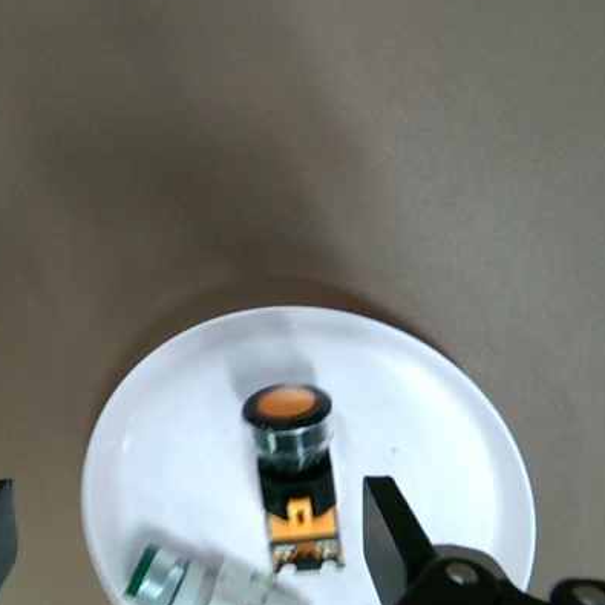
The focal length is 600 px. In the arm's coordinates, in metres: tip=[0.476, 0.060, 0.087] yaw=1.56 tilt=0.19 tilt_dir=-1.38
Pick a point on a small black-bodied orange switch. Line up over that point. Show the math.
Small black-bodied orange switch: pixel (293, 470)
Where the gripper would land: (239, 382)
Gap right in the image: about 0.025 m
Gap up in the image: about -0.025 m
Image right, in the arm's axes = (cos(yaw), sin(yaw)) = (cos(1.56), sin(1.56)) = (0.011, 1.000)
Image up, in the arm's axes = (-sin(yaw), cos(yaw)) = (-1.000, 0.011)
Move = gap right * image right + gap up * image up = 0.025 * (0.011, 1.000) + (-0.025) * (-1.000, 0.011) = (0.025, 0.025) m
Target = tip + move = (0.476, 0.060) + (0.025, 0.025) = (0.501, 0.085) m
Distance to move = sqrt(0.025^2 + 0.025^2) = 0.035 m
Already lined up (within 0.02 m)? 0.035 >= 0.02, so no
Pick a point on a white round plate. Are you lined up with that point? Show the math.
White round plate: pixel (469, 438)
Where the gripper would land: (239, 382)
Gap right in the image: about 0.093 m
Gap up in the image: about -0.020 m
Image right, in the arm's axes = (cos(yaw), sin(yaw)) = (cos(1.56), sin(1.56)) = (0.011, 1.000)
Image up, in the arm's axes = (-sin(yaw), cos(yaw)) = (-1.000, 0.011)
Move = gap right * image right + gap up * image up = 0.093 * (0.011, 1.000) + (-0.020) * (-1.000, 0.011) = (0.021, 0.093) m
Target = tip + move = (0.476, 0.060) + (0.021, 0.093) = (0.497, 0.153) m
Distance to move = sqrt(0.021^2 + 0.093^2) = 0.095 m
Lined up (within 0.02 m)? 0.095 >= 0.02, so no
